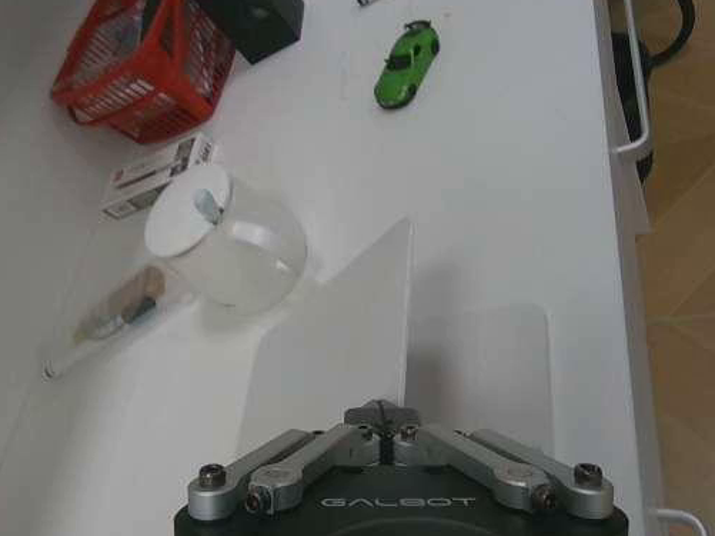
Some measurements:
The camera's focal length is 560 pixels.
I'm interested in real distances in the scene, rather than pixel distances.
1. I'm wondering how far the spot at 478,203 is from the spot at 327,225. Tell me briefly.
Looks like 13 centimetres.
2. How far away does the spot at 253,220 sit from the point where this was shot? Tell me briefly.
41 centimetres, roughly.
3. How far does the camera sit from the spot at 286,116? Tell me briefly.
Close to 58 centimetres.
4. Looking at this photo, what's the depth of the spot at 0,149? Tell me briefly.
Estimated at 60 centimetres.
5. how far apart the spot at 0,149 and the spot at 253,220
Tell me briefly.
38 centimetres or so.
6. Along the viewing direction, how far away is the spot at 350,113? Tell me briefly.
53 centimetres or so.
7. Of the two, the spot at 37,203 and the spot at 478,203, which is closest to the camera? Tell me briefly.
Closer: the spot at 478,203
